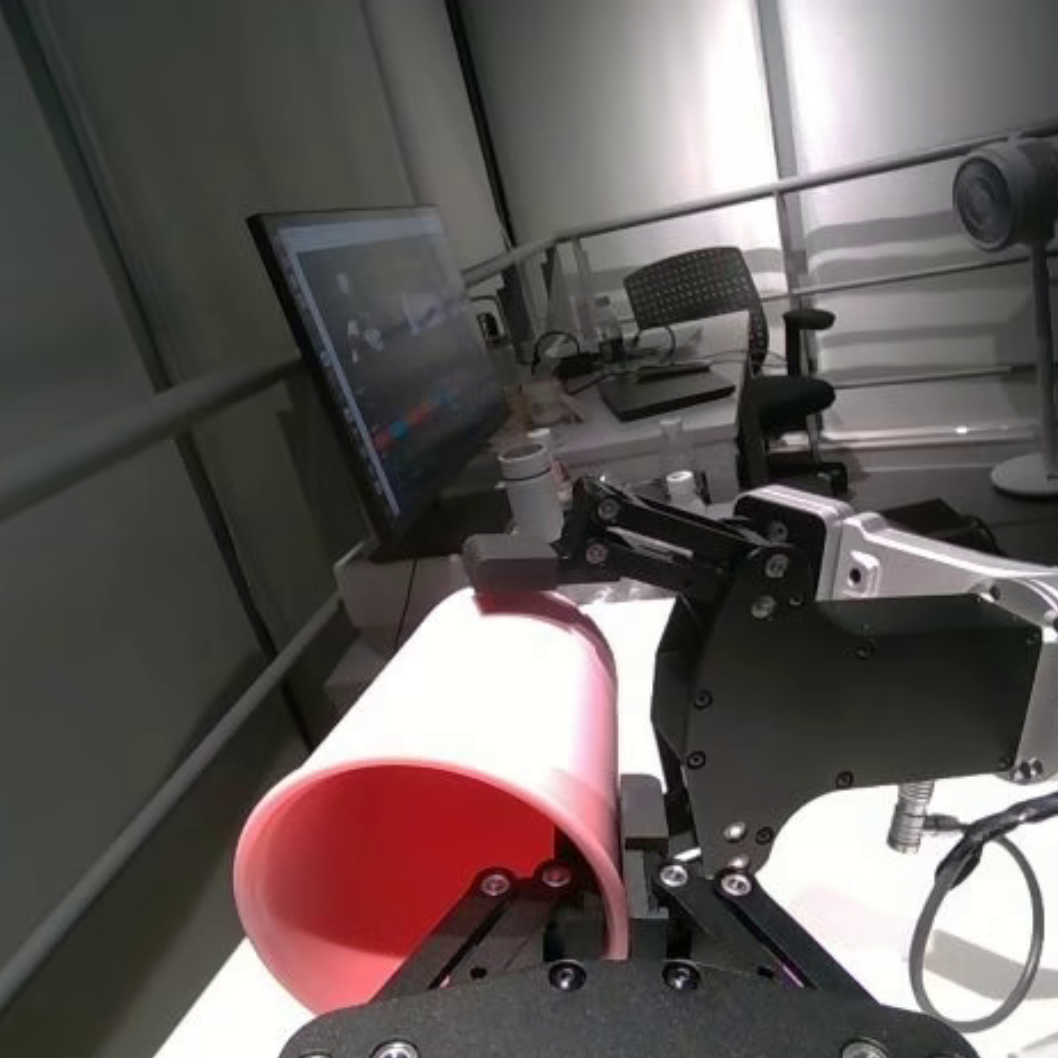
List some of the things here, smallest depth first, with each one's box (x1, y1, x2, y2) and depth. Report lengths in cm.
- white bottle: [664, 469, 708, 515]; 107.6 cm
- black computer monitor: [247, 208, 506, 543]; 114.0 cm
- white bottle: [497, 442, 563, 543]; 114.3 cm
- white desk: [552, 360, 742, 502]; 153.6 cm
- black laptop: [600, 371, 735, 421]; 175.1 cm
- black office chair: [623, 247, 847, 495]; 288.9 cm

